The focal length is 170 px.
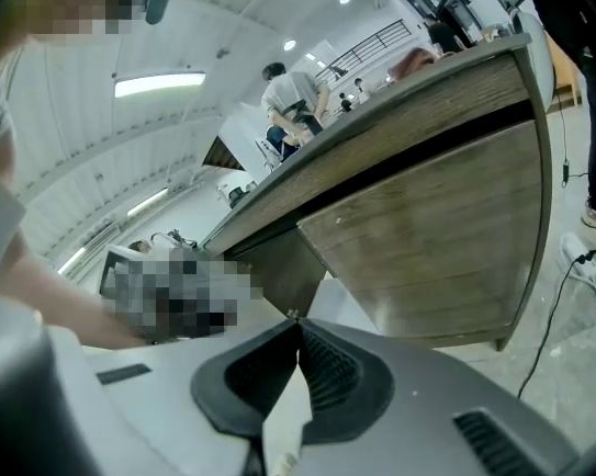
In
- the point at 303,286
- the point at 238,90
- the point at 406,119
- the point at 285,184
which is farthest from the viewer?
the point at 238,90

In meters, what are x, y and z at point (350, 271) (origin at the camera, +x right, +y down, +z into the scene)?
(0.103, 0.065, 0.311)

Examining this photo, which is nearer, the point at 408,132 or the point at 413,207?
the point at 408,132

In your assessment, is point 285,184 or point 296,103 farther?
point 296,103

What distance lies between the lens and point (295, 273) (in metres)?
0.786

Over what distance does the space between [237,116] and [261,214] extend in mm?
3720

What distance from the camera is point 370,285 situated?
0.314 m

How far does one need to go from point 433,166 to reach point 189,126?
159.85 inches

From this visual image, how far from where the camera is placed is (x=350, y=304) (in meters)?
0.626

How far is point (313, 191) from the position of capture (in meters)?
0.233

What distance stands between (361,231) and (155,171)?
463.3cm

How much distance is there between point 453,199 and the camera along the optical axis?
0.157m

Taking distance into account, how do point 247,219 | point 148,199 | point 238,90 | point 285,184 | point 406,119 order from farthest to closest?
point 148,199 > point 238,90 > point 247,219 > point 285,184 > point 406,119

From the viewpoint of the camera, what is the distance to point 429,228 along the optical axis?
19.5 cm

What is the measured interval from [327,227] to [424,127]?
0.625 feet

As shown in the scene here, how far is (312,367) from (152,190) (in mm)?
5062

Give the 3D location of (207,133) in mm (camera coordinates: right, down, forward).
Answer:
(-2121, -2467, 3254)

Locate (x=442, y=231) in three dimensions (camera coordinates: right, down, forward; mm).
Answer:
(203, -9, 188)

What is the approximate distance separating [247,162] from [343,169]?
4.061m

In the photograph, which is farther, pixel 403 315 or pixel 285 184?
pixel 403 315

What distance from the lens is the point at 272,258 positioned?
0.714 m

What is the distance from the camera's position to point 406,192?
182mm

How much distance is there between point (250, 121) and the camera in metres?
2.911
